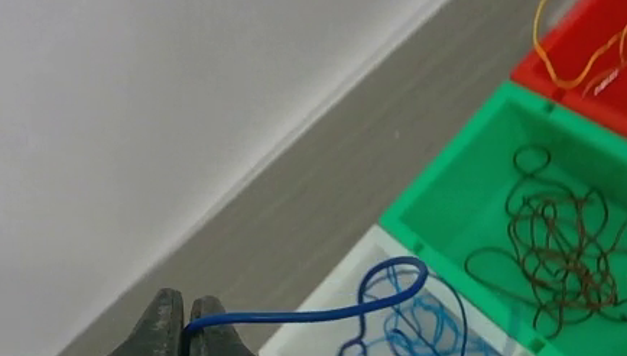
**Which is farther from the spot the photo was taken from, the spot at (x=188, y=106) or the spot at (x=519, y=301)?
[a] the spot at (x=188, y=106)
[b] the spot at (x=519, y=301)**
a

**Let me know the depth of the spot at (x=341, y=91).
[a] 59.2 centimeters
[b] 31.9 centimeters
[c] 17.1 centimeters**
a

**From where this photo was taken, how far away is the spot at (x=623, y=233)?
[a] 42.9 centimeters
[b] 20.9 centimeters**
a

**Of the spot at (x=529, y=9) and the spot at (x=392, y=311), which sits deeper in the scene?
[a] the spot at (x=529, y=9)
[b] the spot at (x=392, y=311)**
a

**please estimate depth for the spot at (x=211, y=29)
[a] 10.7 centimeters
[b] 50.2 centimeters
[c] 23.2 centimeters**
b

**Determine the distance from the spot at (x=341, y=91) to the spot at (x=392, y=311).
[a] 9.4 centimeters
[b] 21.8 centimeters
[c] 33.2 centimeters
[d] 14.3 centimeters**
b

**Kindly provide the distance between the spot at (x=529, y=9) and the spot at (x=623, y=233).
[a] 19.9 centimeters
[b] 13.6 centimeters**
a

